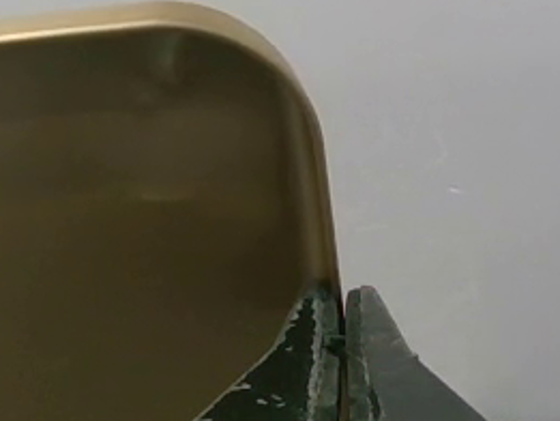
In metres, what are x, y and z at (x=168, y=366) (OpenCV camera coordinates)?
(-0.018, 0.025, 0.138)

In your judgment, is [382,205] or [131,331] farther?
[382,205]

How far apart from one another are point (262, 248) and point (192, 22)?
37mm

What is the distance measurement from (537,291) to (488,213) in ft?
0.338

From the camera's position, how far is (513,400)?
2.845 ft

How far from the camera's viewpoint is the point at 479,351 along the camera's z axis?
2.772 ft

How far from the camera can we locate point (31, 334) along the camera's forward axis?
134mm

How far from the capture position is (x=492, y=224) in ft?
2.660

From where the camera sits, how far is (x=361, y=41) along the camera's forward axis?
0.745 m

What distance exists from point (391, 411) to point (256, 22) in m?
0.666

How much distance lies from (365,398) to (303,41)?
0.666 m

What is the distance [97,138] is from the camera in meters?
0.123

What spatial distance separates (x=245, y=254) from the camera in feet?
0.432

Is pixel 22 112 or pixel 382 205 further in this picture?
pixel 382 205

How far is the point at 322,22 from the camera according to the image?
0.736 metres

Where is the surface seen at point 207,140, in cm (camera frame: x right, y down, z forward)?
(-1.0, -1.0, 12.4)

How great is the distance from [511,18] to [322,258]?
0.686 m

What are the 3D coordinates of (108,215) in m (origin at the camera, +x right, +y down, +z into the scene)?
(-0.025, 0.001, 0.128)

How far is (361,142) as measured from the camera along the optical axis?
0.769 metres

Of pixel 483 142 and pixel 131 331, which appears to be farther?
pixel 483 142

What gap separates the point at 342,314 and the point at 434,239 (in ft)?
2.263
